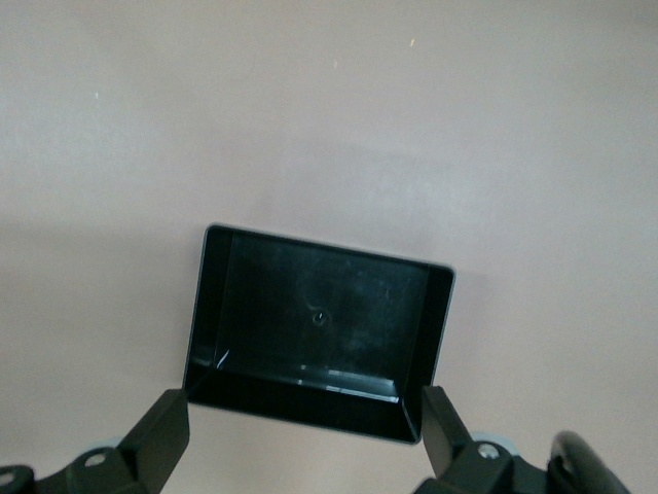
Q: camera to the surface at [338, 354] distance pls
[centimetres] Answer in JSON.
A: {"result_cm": 60.0}
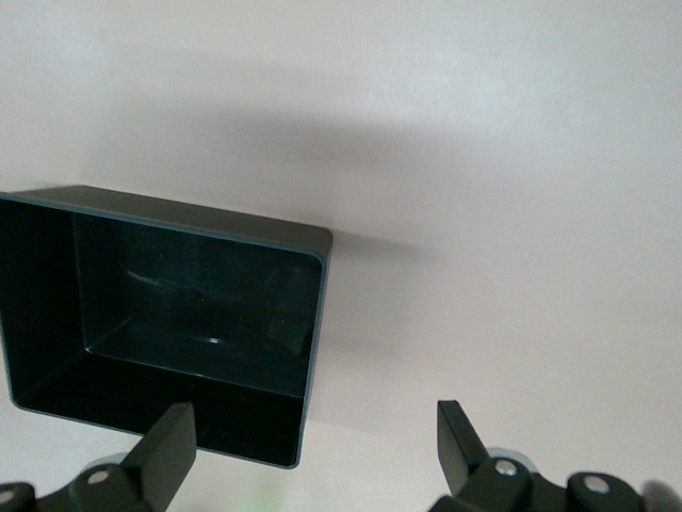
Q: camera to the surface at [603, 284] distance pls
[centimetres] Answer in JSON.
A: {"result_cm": 41.5}
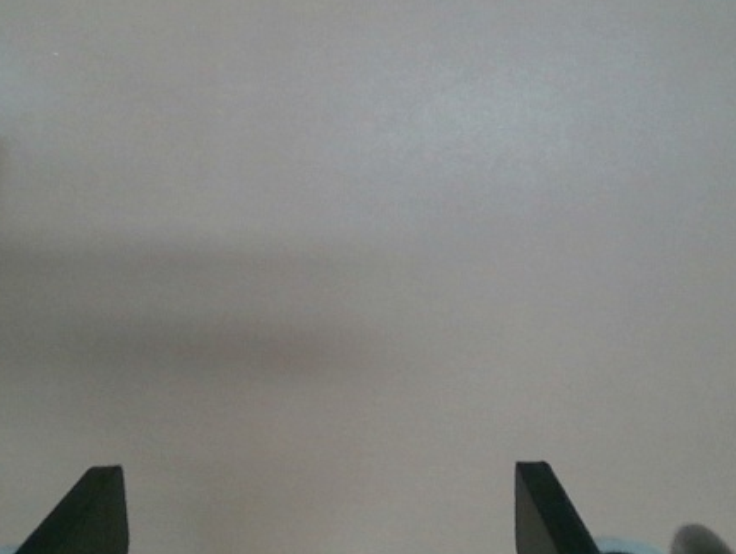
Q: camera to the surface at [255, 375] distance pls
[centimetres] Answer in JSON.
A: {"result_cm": 64.7}
